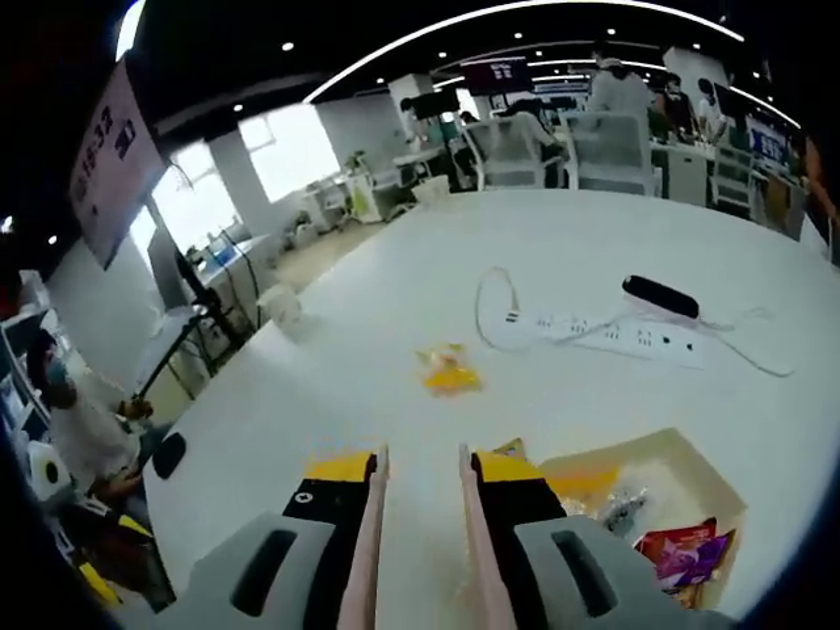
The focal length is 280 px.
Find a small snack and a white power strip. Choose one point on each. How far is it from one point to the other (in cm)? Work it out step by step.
Small snack: pixel (450, 377), depth: about 28.0 cm
White power strip: pixel (634, 337), depth: about 24.9 cm
Offset in the image plane: about 21.5 cm
Depth offset = 28.0 - 24.9 = 3.1 cm
Distance = sqrt(offset in the image plane^2 + depth offset^2) = sqrt(21.5^2 + 3.1^2) = 21.7 cm
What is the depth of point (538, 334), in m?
0.304
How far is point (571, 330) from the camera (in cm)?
29.2
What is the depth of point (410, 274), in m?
0.508
